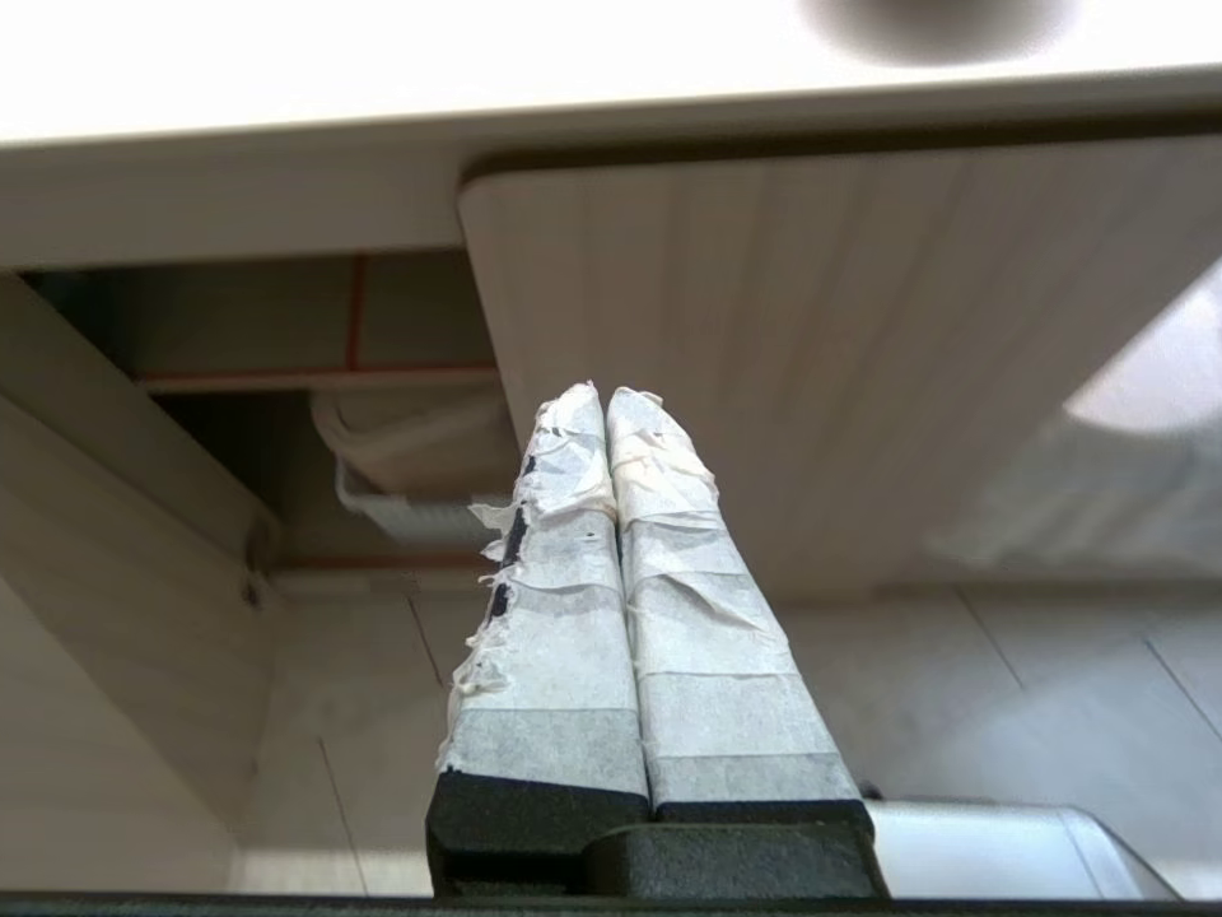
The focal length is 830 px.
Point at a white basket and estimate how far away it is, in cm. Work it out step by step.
Position in the image: (423, 524)
Edge pixels: (337, 492), (487, 527)
Size in pixels = √((487 − 337)² + (527 − 492)²) = 154 px
True size ≈ 19.2 cm
Distance = focal length × true size / size in pixels = 830 × 19.2 / 154 = 103.5 cm
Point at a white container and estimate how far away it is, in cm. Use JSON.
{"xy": [423, 437], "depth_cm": 90.5}
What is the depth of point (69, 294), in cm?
76.2
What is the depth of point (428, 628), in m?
1.199
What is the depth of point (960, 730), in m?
1.086
